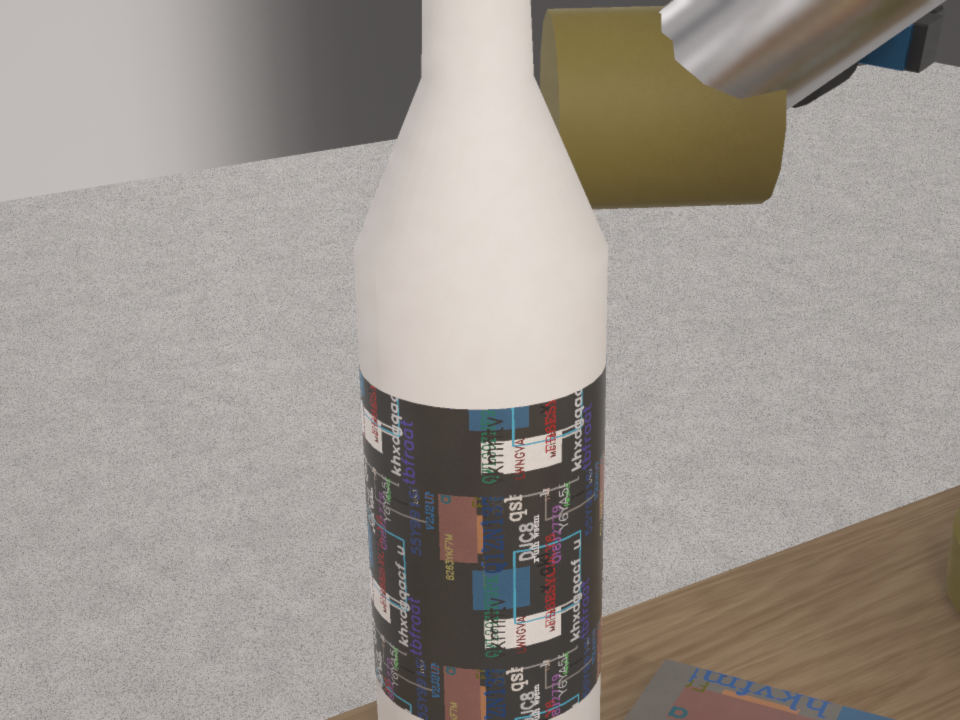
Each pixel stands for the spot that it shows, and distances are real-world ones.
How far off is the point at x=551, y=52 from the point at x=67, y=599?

1.89 m

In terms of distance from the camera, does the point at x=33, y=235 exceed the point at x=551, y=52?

yes

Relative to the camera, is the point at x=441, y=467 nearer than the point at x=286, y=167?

yes

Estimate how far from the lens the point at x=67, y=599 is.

2.27 m

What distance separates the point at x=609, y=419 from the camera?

2.86 m

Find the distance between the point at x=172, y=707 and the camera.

2.00 m

